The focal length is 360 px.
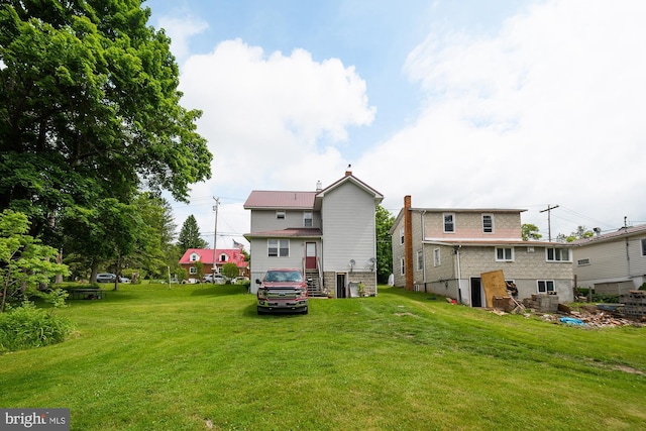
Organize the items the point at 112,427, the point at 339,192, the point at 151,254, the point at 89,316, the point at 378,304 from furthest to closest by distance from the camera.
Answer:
the point at 151,254 > the point at 339,192 > the point at 378,304 > the point at 89,316 > the point at 112,427

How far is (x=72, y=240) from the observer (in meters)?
22.7

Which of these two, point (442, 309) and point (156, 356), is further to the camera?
point (442, 309)

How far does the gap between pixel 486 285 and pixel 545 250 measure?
6.09 metres

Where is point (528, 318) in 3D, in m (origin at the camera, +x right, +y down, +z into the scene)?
(10.71, 5.37, 18.84)

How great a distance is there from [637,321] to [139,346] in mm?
24496

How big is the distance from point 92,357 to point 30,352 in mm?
1966

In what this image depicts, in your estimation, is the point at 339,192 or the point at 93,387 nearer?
the point at 93,387

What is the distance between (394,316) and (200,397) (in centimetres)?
1064

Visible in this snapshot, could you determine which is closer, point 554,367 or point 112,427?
point 112,427

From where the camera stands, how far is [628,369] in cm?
894

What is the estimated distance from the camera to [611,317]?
20797 mm

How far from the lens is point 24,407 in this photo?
18.5ft

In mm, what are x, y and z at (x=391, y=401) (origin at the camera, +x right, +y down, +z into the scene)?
(1101, 3001, 5840)

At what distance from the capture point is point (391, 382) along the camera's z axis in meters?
6.72

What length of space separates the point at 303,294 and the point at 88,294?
18.0 metres

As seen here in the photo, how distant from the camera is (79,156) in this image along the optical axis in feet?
66.1

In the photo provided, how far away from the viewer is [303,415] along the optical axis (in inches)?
210

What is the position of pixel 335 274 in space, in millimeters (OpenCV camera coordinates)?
(885, 4105, 25344)

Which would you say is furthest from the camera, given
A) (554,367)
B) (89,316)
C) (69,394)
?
(89,316)

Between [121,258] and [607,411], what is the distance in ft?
115

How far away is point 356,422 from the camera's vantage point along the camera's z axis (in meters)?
5.12

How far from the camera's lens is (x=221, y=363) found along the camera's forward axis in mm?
7949
